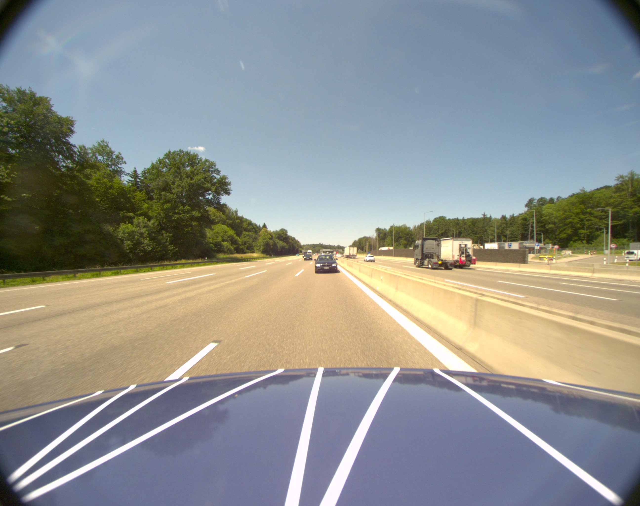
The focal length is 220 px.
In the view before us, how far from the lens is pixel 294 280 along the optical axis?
14.1 meters

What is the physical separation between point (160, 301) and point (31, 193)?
28298mm

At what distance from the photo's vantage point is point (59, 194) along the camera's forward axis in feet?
86.9

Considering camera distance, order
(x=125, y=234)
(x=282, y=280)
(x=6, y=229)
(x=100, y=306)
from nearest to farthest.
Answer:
(x=100, y=306)
(x=282, y=280)
(x=6, y=229)
(x=125, y=234)

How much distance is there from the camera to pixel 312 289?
10389 mm

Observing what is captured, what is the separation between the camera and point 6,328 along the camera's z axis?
5.64m

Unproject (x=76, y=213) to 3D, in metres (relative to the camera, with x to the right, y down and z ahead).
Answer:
(-35.23, -6.03, 32.37)

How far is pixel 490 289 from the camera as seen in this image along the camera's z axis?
1204cm

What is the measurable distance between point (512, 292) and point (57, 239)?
4156cm

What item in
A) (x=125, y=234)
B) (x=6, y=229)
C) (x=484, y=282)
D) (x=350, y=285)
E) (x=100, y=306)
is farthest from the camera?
(x=125, y=234)

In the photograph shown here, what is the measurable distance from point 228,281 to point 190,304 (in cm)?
702

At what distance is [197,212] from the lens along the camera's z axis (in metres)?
44.6

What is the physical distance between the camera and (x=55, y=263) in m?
26.3

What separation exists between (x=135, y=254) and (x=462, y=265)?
47.0 metres

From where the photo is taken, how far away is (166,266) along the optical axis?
1102 inches

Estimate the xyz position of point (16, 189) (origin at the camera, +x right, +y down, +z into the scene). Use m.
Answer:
(-31.05, -6.72, 22.91)

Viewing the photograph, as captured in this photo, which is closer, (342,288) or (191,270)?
(342,288)

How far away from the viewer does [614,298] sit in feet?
32.7

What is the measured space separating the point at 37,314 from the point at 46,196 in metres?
31.2

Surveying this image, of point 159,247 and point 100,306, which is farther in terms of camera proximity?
point 159,247

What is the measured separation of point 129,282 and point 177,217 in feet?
108

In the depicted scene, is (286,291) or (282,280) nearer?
(286,291)

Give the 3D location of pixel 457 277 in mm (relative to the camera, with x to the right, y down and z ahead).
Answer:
(10803, 1744, 17786)
